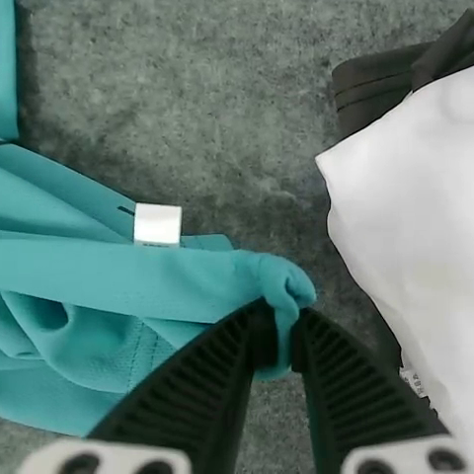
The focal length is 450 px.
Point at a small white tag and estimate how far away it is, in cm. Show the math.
Location: (158, 222)
Endpoints: (135, 223), (181, 227)
Size in the image = sqrt((181 - 135)^2 + (227 - 223)^2) = 46 px
True size ≈ 1.6 cm
Depth = focal length * true size / size in the image = 450 * 1.6 / 46 = 15.7 cm
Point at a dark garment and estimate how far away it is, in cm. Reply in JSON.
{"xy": [371, 84], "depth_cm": 19.9}
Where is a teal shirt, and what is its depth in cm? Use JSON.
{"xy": [61, 237], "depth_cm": 15.2}
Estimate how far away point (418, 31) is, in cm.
20.9
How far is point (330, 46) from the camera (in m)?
0.20
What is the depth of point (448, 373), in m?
0.17
